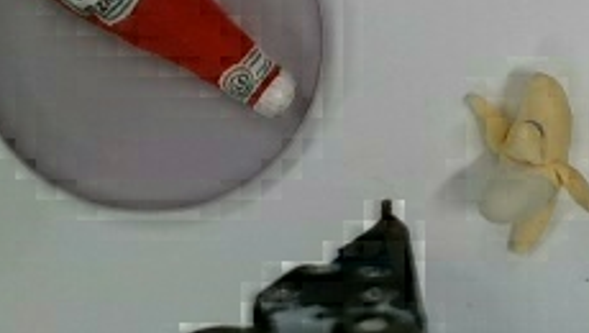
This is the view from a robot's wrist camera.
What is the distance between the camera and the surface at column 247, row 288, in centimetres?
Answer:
56.2 centimetres
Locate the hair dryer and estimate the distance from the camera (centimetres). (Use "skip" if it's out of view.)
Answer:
skip
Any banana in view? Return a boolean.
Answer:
True
